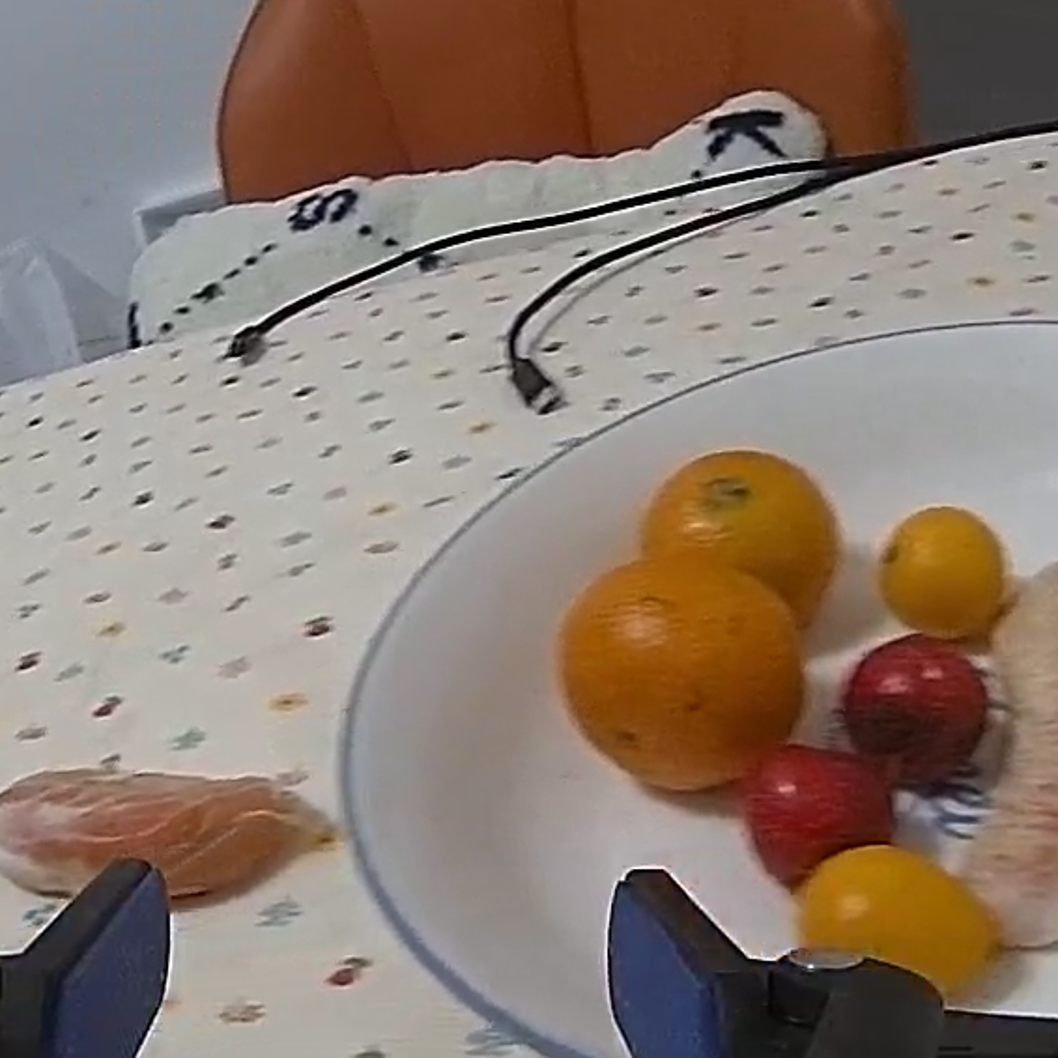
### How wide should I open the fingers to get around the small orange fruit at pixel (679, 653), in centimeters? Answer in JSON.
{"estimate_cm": 4.2}

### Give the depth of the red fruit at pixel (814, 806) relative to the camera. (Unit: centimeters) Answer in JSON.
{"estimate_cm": 20.6}

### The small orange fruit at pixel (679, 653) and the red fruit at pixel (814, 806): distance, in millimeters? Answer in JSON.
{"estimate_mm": 35}

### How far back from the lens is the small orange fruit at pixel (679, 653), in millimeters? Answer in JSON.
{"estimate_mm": 226}

